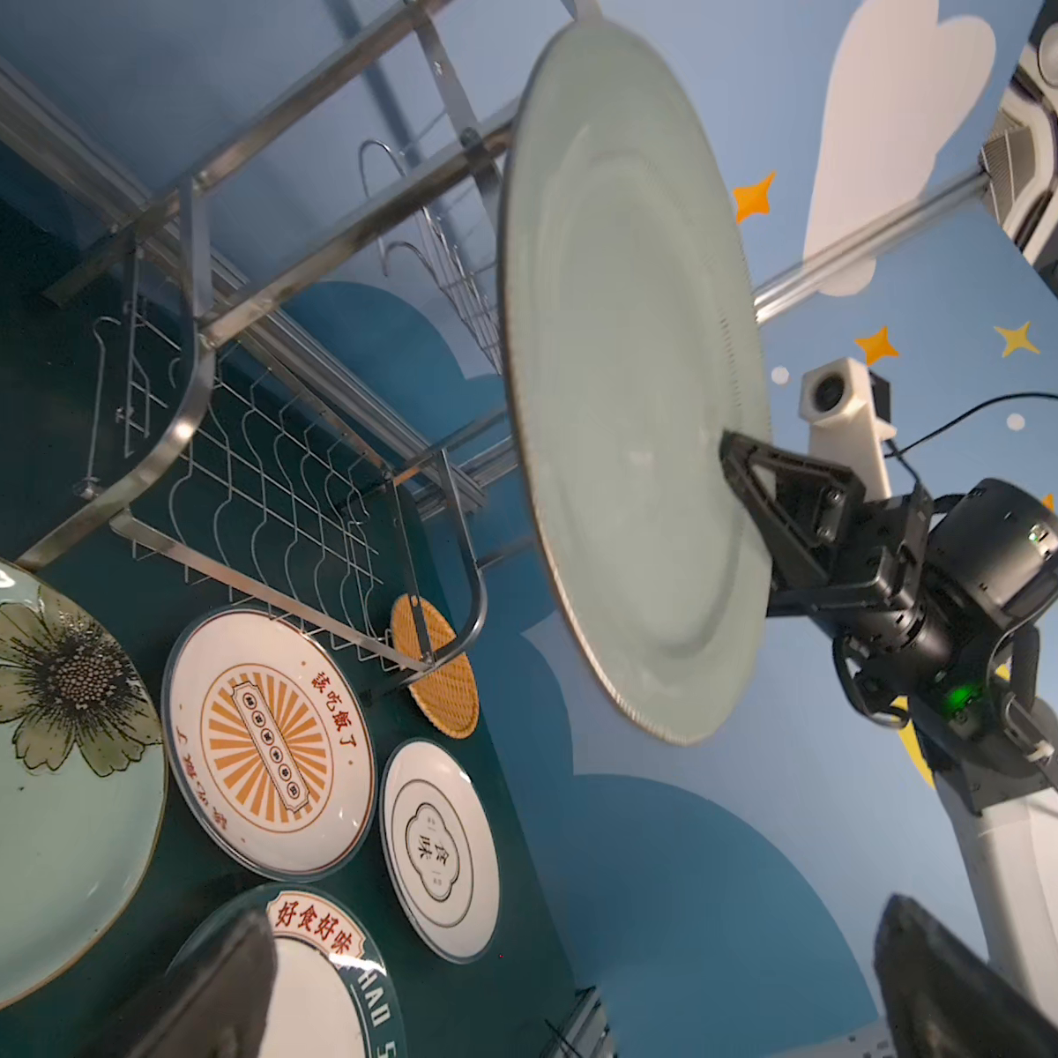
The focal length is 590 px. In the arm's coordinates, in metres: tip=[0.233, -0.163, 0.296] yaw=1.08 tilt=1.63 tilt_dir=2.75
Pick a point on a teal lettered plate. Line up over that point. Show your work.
Teal lettered plate: pixel (332, 1016)
Where the gripper would land: left of the picture
Offset right in the picture: about 0.184 m
Offset up in the picture: about 0.204 m
Picture right, in the arm's axes = (cos(yaw), sin(yaw)) = (cos(1.08), sin(1.08)) = (0.471, 0.882)
Picture up, in the arm's axes = (-sin(yaw), cos(yaw)) = (-0.882, 0.471)
Move = offset right * picture right + offset up * picture up = 0.184 * (0.471, 0.882) + 0.204 * (-0.882, 0.471) = (-0.093, 0.258) m
Goal = tip + move = (0.233, -0.163) + (-0.093, 0.258) = (0.140, 0.095) m
Length of the move = sqrt((-0.093)^2 + 0.258^2) = 0.274 m
Already lined up (within 0.02 m)? 0.274 >= 0.02, so no
